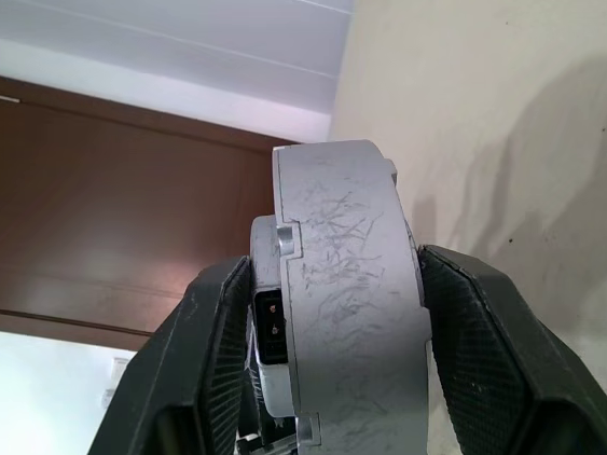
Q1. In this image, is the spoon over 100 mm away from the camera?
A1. I can't tell, because I don't see any spoon.

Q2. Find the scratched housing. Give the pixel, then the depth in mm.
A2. [350, 314], 84 mm

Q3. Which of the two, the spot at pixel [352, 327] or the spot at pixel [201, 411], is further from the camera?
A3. The spot at pixel [352, 327]

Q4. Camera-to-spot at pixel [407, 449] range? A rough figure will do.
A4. 89 mm

